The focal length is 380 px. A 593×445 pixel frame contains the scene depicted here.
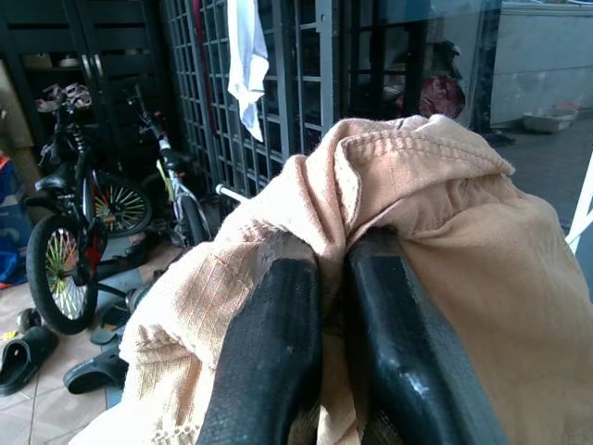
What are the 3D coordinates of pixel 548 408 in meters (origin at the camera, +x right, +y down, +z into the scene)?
(0.068, 0.052, 0.104)

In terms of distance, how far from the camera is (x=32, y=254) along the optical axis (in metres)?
1.101

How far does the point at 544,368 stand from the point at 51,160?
1590 millimetres

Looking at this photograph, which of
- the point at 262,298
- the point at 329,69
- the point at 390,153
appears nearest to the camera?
the point at 262,298

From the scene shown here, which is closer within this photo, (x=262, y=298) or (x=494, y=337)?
(x=262, y=298)

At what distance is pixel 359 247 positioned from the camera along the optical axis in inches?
3.10

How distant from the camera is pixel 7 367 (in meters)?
1.120

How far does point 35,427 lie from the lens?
0.983 m

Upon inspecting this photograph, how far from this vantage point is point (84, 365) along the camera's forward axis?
1.047 metres

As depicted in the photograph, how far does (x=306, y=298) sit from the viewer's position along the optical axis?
65mm

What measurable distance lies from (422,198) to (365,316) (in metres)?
0.041

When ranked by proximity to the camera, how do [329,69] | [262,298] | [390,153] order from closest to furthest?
1. [262,298]
2. [390,153]
3. [329,69]

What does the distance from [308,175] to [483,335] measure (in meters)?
0.062

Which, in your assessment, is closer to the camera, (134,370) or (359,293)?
(359,293)

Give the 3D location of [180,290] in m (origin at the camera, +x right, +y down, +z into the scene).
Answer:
(-0.031, 0.019, 0.097)

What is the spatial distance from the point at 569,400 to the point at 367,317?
0.085 meters

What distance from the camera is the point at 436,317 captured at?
0.203ft

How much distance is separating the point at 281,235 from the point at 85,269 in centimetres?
141.0

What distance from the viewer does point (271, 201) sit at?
9.0cm

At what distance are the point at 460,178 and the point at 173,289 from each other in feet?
0.265

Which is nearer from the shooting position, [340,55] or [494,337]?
[494,337]

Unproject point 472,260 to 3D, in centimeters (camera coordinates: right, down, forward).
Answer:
(4.4, 1.1, 9.7)

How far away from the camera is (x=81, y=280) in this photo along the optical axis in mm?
1256
